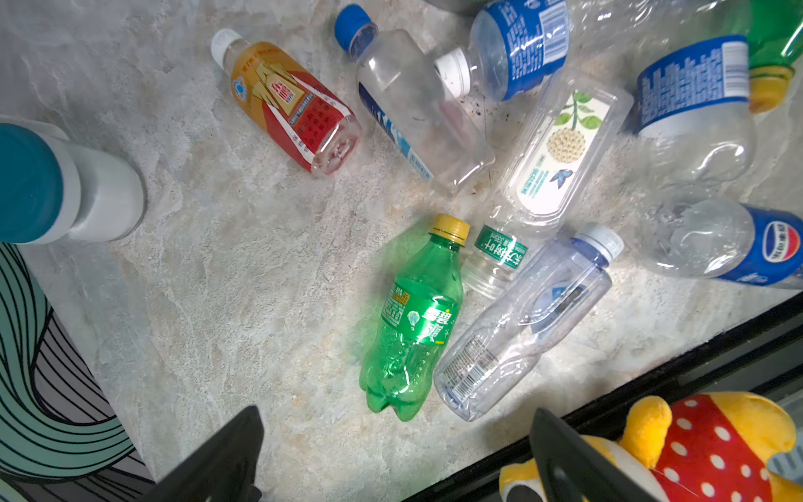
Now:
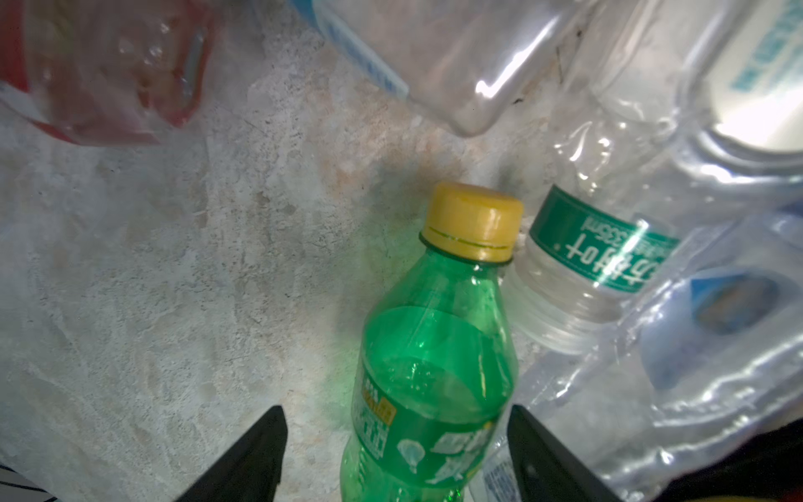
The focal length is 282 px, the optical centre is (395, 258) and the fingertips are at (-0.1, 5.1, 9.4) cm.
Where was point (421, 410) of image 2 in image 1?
[421, 293]
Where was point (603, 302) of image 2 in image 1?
[504, 272]
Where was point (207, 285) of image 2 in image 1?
[307, 253]
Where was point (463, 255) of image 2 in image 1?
[446, 237]
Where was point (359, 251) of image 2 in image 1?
[393, 247]
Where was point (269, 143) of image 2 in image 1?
[364, 190]
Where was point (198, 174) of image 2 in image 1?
[325, 197]
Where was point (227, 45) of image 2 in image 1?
[358, 149]
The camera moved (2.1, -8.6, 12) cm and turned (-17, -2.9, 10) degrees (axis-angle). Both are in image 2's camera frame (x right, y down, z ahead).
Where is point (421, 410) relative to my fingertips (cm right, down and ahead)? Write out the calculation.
Match in image 1: (421, 293)
Lens distortion: small
Without the rotation = (421, 293) rotated by (17, 2.9, -10) degrees = (434, 203)
Shift in y = 203 − 410 = -207 px
Pixels from centre = 203 − 258 = -55 px
Depth = (focal length × move down − pixels from centre × move ahead) / shift = (282 × (-8.6) − (-55) × 12) / (-207) = (-2425.2 − (-660)) / (-207) = -1765.2 / (-207) = 8.5 cm
Right of the camera ≈ 0.8 cm
Down from the camera ≈ 4.3 cm
Offset = (right, down, depth) − fingertips = (0.8, 4.3, 8.5) − (-0.1, 5.1, 9.4) = (0.9, -0.8, -0.9) cm
Between the fingers? maybe
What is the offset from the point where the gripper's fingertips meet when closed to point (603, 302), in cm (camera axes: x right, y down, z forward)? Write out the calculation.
Match in image 1: (504, 272)
Lens distortion: small
Without the rotation = (504, 272) rotated by (17, 2.9, -10) degrees = (519, 165)
Shift in y = 165 − 302 = -137 px
Pixels from centre = 165 − 258 = -93 px
Depth = (focal length × move down − pixels from centre × move ahead) / shift = (282 × (-8.6) − (-93) × 12) / (-137) = (-2425.2 − (-1116)) / (-137) = -1309.2 / (-137) = 9.6 cm
Right of the camera = (x − centre x) × depth / focal length = (603 − 395) × 9.6 / 282 = 7.1 cm
Down from the camera = (y − centre y) × depth / focal length = (302 − 258) × 9.6 / 282 = 1.5 cm
Offset = (right, down, depth) − fingertips = (7.1, 1.5, 9.6) − (-0.1, 5.1, 9.4) = (7.2, -3.6, 0.2) cm
Between the fingers? no
